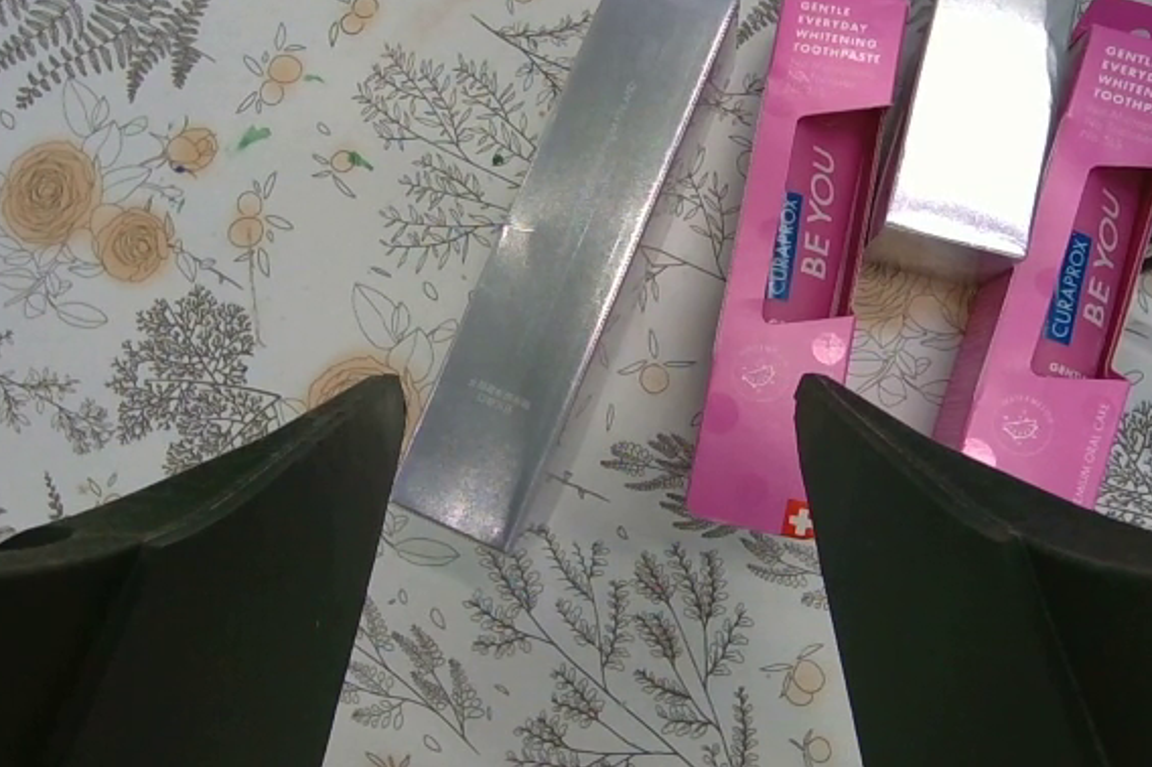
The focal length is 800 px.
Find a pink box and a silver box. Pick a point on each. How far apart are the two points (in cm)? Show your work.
Pink box: at (802, 226), depth ~ 22.9 cm
Silver box: at (960, 195), depth ~ 21.3 cm
Gap in the image plane ~ 3.9 cm
Depth gap = 22.9 - 21.3 = 1.6 cm
Distance = sqrt(gap in the image plane**2 + depth gap**2) = sqrt(3.9**2 + 1.6**2) = 4.2 cm
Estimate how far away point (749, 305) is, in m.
0.222
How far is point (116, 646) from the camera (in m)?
0.064
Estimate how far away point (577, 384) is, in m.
0.213
